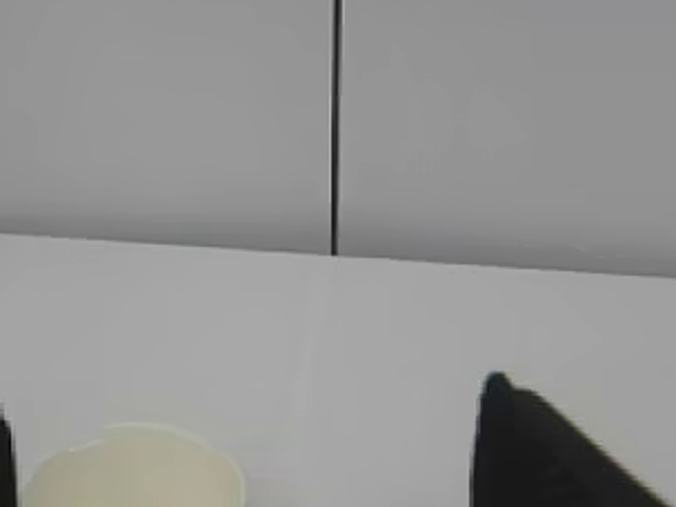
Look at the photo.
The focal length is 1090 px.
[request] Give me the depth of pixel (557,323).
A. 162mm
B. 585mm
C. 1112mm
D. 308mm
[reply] B
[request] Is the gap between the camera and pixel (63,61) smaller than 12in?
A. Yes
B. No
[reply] B
